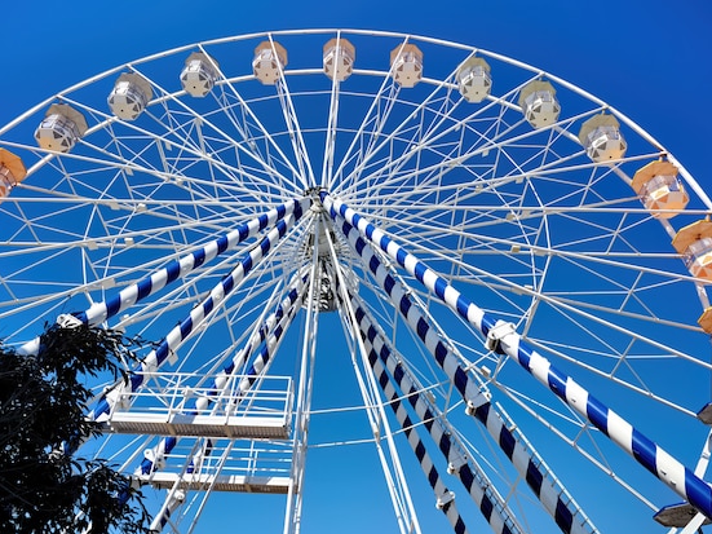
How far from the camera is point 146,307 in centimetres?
1112

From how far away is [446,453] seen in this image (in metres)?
10.8

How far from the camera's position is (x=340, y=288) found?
13419 millimetres

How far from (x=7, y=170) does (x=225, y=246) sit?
5.14 metres

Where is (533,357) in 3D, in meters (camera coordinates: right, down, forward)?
(2.05, 1.05, 7.46)

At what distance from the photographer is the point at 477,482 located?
1019 centimetres

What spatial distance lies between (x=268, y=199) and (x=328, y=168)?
4.80 feet

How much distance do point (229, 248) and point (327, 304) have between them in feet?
14.4

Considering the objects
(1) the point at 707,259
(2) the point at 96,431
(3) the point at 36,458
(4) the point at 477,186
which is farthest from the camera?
(4) the point at 477,186

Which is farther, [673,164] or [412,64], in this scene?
[412,64]

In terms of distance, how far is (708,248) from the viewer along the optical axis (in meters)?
11.6

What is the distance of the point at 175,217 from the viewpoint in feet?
43.0

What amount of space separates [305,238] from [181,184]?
3005 mm

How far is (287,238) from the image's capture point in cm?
1388

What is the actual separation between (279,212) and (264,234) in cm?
80

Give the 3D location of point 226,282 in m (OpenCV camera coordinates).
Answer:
(-2.26, 0.27, 11.34)

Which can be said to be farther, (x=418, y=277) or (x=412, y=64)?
(x=412, y=64)

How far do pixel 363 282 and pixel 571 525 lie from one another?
7202 mm

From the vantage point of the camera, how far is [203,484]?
11.9 m

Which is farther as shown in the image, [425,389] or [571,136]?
[571,136]

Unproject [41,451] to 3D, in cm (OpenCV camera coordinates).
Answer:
(-259, 152, 537)

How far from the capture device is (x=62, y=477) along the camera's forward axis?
5.42 m

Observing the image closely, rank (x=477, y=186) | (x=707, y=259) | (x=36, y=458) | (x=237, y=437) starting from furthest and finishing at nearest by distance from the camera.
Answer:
(x=477, y=186) > (x=707, y=259) > (x=237, y=437) > (x=36, y=458)
